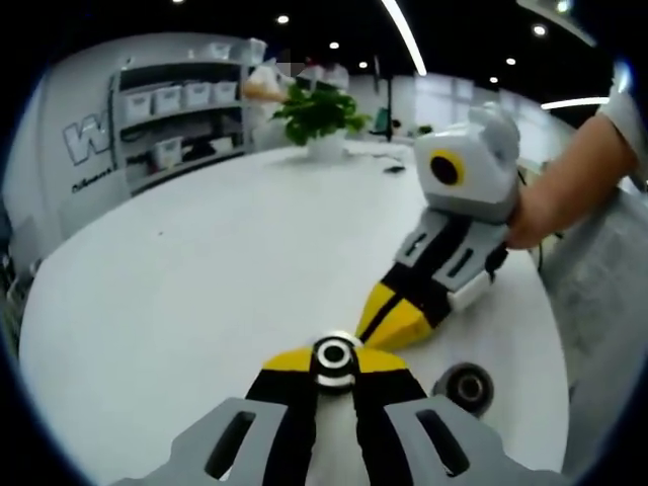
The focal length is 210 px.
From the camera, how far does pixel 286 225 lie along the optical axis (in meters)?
0.309

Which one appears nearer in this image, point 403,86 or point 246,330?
point 246,330

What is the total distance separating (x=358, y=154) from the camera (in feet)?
2.979

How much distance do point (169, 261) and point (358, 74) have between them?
5.758 m

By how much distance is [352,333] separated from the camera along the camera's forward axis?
155 millimetres

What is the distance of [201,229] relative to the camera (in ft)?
1.011

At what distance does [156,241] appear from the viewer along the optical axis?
0.278m

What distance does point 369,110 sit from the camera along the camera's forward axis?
14.167 ft

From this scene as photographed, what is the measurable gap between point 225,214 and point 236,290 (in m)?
0.216

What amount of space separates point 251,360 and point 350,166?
662 mm

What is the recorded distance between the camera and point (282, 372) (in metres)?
0.077

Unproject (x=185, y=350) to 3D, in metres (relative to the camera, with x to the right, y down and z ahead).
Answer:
(-0.117, 0.082, 0.130)

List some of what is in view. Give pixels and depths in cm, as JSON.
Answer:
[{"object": "potted plant", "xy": [323, 114], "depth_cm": 63.4}, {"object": "wheel", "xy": [335, 354], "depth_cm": 12.6}]

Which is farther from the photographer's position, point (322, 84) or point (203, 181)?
point (322, 84)

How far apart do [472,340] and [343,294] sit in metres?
0.123

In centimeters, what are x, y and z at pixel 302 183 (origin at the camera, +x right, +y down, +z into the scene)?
(-6.9, -15.6, 50.0)

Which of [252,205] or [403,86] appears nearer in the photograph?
[252,205]

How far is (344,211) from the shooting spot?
352mm
